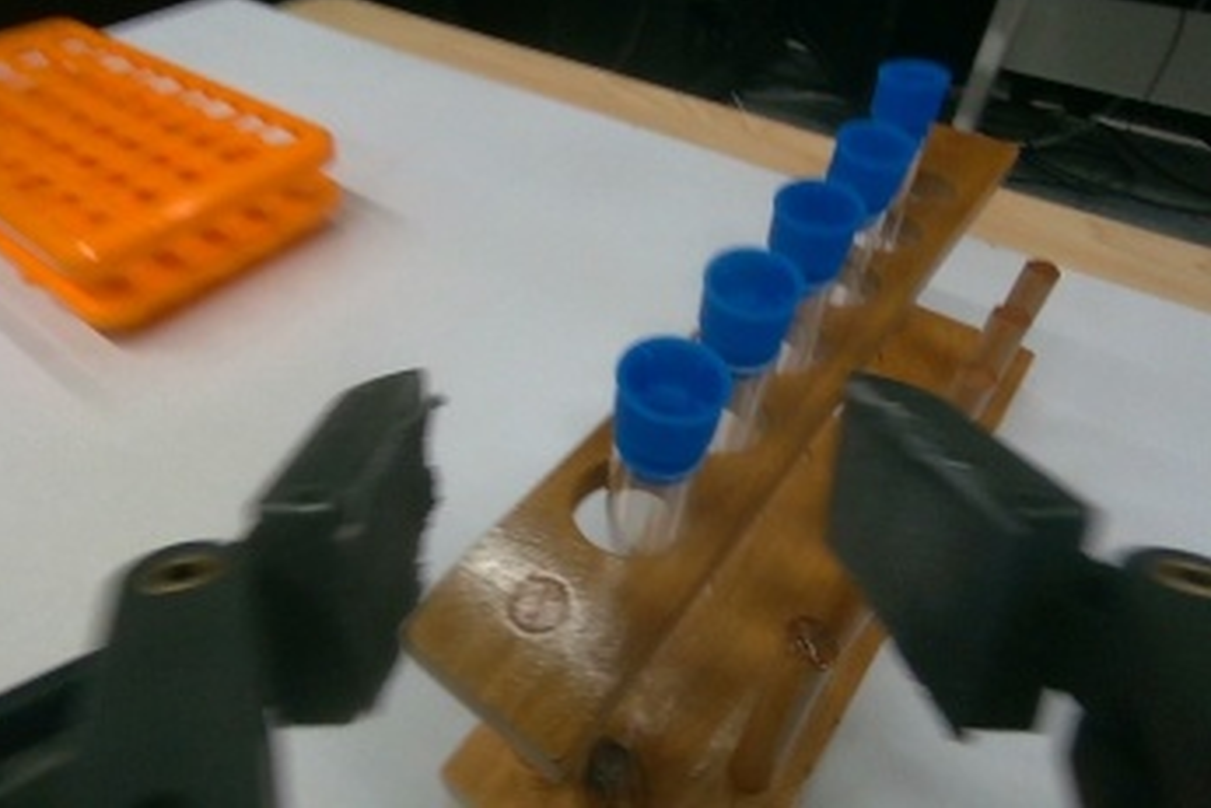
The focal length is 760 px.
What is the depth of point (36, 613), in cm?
21.9
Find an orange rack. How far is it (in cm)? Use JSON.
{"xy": [120, 169], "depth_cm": 31.6}
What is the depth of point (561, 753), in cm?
11.0
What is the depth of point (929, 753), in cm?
19.0
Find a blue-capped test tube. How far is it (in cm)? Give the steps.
Position in the image: (673, 372)
Edge pixels: (615, 442), (705, 449)
Apparent span = √((705 − 615)² + (449 − 442)²) = 90 px
True span ≈ 1.1 cm
Distance = focal length × true span ÷ apparent span = 760 × 1.1 ÷ 90 = 9.3 cm
